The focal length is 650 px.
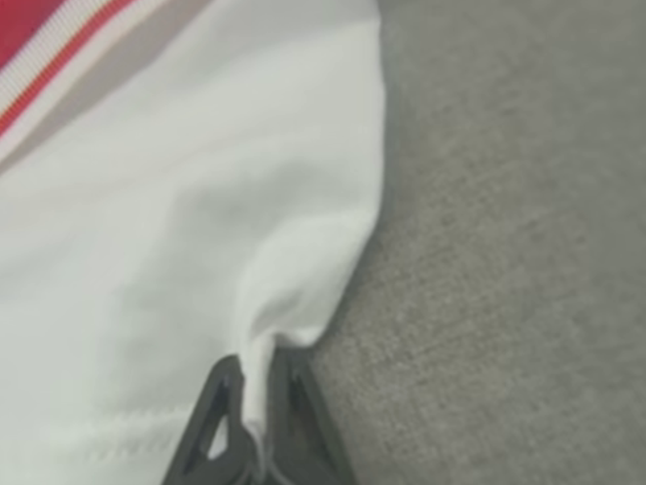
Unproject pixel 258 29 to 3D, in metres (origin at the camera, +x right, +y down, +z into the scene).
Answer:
(-0.011, -0.037, 0.114)

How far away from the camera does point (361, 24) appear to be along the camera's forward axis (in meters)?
0.116

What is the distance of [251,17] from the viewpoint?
114mm

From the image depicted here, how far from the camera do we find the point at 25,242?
0.104m

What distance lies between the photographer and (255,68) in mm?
114

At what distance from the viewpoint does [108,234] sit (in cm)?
10.1

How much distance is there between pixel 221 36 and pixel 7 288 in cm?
5.7

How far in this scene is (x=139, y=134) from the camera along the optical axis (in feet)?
0.367

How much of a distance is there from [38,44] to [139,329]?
2.28 inches

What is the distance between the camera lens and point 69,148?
0.370ft

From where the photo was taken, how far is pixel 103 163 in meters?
0.110

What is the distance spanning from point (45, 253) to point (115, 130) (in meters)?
0.026

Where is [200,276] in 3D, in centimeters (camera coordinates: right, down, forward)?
(-1.9, 0.5, 9.8)

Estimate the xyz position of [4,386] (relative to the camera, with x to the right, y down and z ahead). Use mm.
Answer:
(-50, 23, 96)

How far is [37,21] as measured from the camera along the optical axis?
114 mm

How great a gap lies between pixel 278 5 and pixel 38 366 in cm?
7.3
